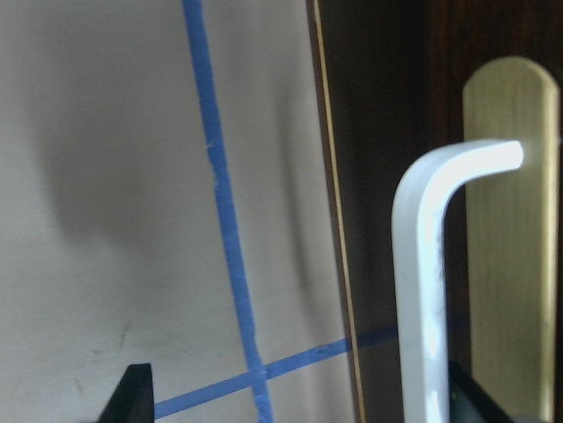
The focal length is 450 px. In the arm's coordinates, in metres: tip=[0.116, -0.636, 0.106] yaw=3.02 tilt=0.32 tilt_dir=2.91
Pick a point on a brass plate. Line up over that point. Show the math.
Brass plate: pixel (511, 218)
Going straight down, the gripper lands at: (217, 282)
Gap right in the picture ≈ 0.058 m
Gap up in the picture ≈ 0.055 m
Picture right, in the arm's axes = (cos(yaw), sin(yaw)) = (cos(3.02), sin(3.02)) = (-0.993, 0.121)
Picture up, in the arm's axes = (-sin(yaw), cos(yaw)) = (-0.121, -0.993)
Move = gap right * picture right + gap up * picture up = 0.058 * (-0.993, 0.121) + 0.055 * (-0.121, -0.993) = (-0.064, -0.048) m
New position = tip + move = (0.116, -0.636) + (-0.064, -0.048) = (0.052, -0.684) m
Distance to move = sqrt((-0.064)^2 + (-0.048)^2) = 0.080 m
Already lined up (within 0.02 m)? 0.080 >= 0.02, so no
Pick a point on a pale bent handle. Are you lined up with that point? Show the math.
Pale bent handle: pixel (422, 296)
Going straight down, the gripper lands at: (217, 282)
Gap right in the picture ≈ 0.026 m
Gap up in the picture ≈ 0.035 m (as if seen from straight overhead; perspective puts the point's pixel below the landing spot)
Picture right, in the arm's axes = (cos(yaw), sin(yaw)) = (cos(3.02), sin(3.02)) = (-0.993, 0.121)
Picture up, in the arm's axes = (-sin(yaw), cos(yaw)) = (-0.121, -0.993)
Move = gap right * picture right + gap up * picture up = 0.026 * (-0.993, 0.121) + 0.035 * (-0.121, -0.993) = (-0.030, -0.032) m
New position = tip + move = (0.116, -0.636) + (-0.030, -0.032) = (0.086, -0.668) m
Distance to move = sqrt((-0.030)^2 + (-0.032)^2) = 0.044 m
Lined up (within 0.02 m)? 0.044 >= 0.02, so no
